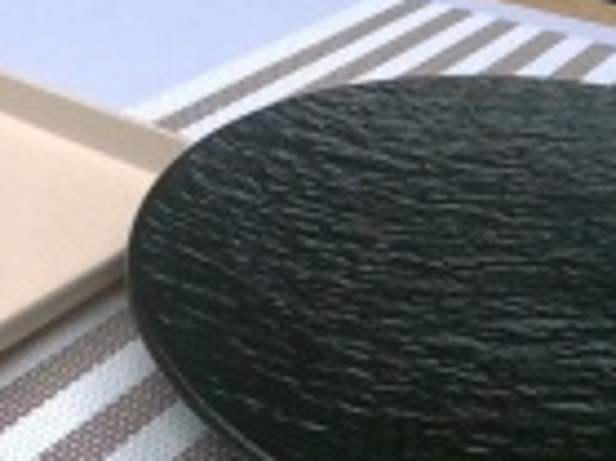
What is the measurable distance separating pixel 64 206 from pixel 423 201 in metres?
0.104

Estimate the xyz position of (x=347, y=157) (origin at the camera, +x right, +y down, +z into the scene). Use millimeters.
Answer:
(11, -22, 286)

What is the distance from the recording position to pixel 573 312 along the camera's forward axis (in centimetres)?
23.6

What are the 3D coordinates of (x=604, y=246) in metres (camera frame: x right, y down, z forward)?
(0.078, 0.004, 0.263)

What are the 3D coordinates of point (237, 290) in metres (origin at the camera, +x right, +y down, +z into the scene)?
(-0.017, 0.014, 0.225)

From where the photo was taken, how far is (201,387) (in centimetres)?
18.5

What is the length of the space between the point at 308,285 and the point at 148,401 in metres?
0.048

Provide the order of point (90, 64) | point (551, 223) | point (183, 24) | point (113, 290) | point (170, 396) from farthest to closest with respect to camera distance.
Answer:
point (183, 24) → point (90, 64) → point (551, 223) → point (113, 290) → point (170, 396)

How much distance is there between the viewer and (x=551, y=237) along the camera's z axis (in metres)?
0.266

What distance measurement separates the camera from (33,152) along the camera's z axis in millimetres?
308

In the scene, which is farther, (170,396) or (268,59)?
(268,59)

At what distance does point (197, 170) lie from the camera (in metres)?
0.260

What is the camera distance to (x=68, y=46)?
0.397m

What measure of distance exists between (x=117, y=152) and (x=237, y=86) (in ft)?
0.248

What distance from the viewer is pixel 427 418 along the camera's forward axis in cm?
19.7

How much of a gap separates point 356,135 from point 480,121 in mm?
41

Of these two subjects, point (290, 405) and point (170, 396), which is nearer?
point (290, 405)

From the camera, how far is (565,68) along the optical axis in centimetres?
39.5

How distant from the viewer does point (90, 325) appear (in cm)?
23.5

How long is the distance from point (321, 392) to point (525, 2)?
369mm

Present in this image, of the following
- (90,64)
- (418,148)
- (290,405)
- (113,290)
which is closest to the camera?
(290,405)

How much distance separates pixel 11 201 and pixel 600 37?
0.272 metres

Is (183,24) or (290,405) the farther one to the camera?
(183,24)
